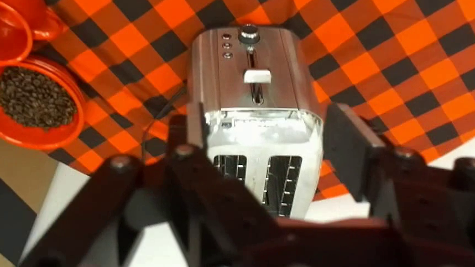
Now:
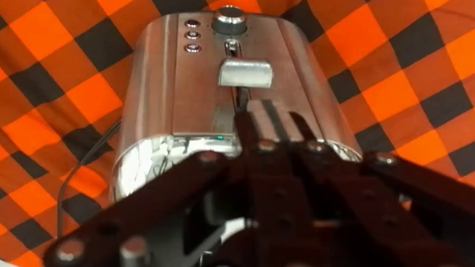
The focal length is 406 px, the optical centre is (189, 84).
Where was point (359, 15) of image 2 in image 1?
[335, 20]
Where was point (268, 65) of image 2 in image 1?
[268, 71]
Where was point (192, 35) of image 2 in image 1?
[226, 45]
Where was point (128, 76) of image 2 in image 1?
[184, 64]
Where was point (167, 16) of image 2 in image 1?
[210, 31]
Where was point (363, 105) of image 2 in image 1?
[341, 74]
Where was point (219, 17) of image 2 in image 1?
[242, 33]
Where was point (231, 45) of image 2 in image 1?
[250, 51]
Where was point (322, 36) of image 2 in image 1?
[311, 34]
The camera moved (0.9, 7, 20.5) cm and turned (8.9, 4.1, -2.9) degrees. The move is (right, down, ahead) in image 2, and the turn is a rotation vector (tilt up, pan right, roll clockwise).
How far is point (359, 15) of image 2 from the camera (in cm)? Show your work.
In image 1: (335, 20)
Lens distortion: small
Corrected for the turn = (335, 20) rotated by (-8.9, -4.1, 2.9) degrees = (303, 91)
Disparity in y = 91 − 15 = 76 px
Pixels from centre = 91 − 84 = 7 px
Depth = (focal length × move down − pixels from centre × move ahead) / disparity = (406 × 7 − 7 × 20.5) / 76 = (2842 − 143.5) / 76 = 2698.5 / 76 = 35.5 cm
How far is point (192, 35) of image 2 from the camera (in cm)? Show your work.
In image 1: (226, 45)
Lens distortion: small
Corrected for the turn = (226, 45) rotated by (-8.9, -4.1, 2.9) degrees = (197, 109)
Disparity in y = 109 − 35 = 74 px
Pixels from centre = 109 − 84 = 25 px
Depth = (focal length × move down − pixels from centre × move ahead) / disparity = (406 × 7 − 25 × 20.5) / 74 = (2842 − 512.5) / 74 = 2329.5 / 74 = 31.5 cm
